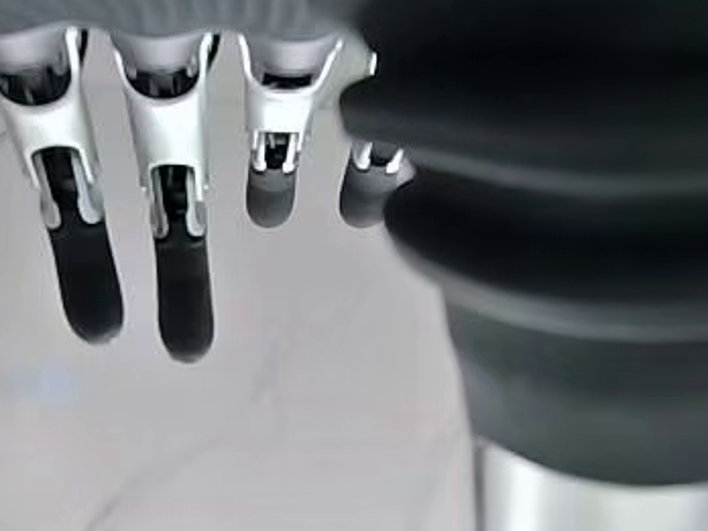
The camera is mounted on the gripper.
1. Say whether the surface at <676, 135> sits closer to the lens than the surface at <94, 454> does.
yes
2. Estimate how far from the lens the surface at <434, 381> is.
about 100.1 cm
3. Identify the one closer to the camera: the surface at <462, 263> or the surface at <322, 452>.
the surface at <462, 263>
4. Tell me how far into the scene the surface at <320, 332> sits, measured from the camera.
about 89.3 cm
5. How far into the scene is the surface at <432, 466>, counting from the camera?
about 100.3 cm
